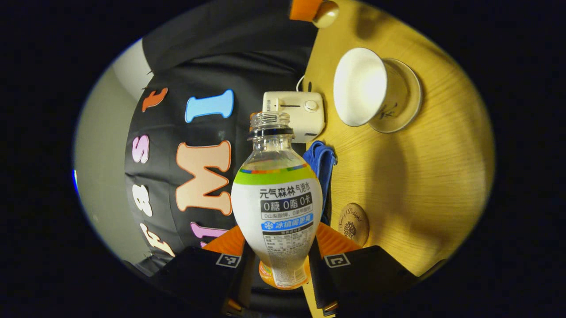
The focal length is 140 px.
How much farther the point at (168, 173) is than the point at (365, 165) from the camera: thirty-seven centimetres.
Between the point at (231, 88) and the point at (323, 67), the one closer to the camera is the point at (323, 67).
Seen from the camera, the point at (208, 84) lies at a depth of sixty-one centimetres.
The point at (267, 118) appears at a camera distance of nine centimetres.
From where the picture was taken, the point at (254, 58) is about sixty-one centimetres away.
